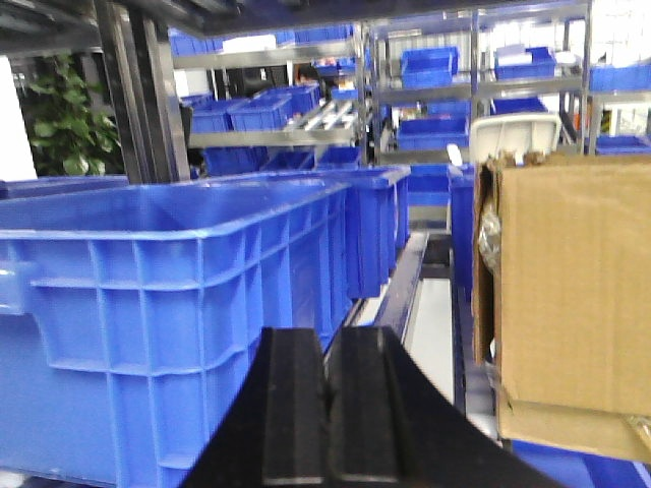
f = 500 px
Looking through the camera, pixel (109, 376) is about 11.5in away.
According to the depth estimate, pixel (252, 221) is 12.0in from the camera.
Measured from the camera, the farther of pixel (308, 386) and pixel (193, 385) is pixel (193, 385).
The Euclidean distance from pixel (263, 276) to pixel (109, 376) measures 4.5in.
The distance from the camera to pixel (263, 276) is 13.9in.
